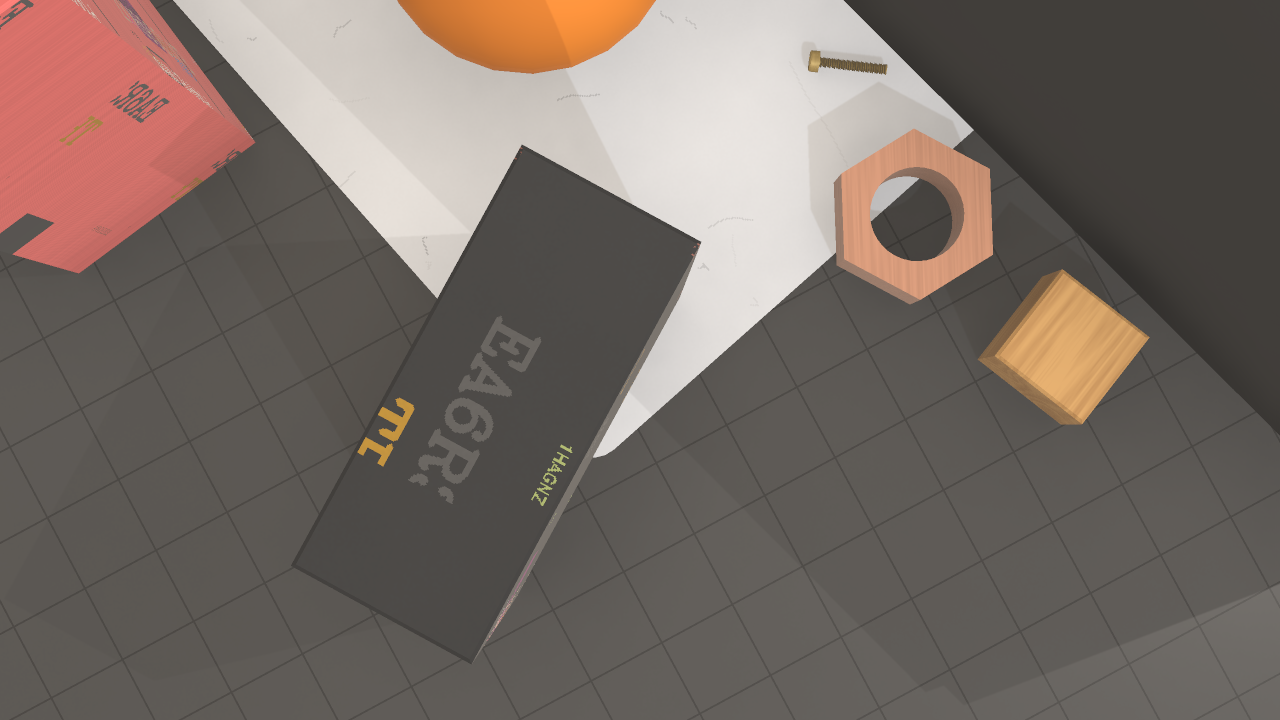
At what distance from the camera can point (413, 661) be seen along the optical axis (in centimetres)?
56.6

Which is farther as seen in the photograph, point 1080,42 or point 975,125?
point 975,125

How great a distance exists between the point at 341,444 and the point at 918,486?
0.154 m

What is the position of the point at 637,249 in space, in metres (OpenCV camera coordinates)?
(0.000, -0.021, 0.399)

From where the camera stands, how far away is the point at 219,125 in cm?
52.8

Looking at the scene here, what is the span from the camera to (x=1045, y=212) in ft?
1.873

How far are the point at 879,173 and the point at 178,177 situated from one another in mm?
181

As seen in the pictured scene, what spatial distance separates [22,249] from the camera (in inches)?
20.02

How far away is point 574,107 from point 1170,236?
0.536 feet

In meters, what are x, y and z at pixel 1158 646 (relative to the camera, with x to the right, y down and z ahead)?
(0.138, 0.076, 0.567)

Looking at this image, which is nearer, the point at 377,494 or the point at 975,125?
the point at 377,494

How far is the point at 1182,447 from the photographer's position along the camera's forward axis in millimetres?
569

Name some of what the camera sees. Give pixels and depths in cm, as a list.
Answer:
- bolt (841, 64): 56.7 cm
- box (499, 405): 39.8 cm

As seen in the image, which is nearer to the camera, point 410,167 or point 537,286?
point 537,286

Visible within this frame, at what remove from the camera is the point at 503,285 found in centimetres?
39.9

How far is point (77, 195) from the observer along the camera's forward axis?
0.499 meters

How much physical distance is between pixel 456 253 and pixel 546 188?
6.78 inches

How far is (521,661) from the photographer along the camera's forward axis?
566 millimetres
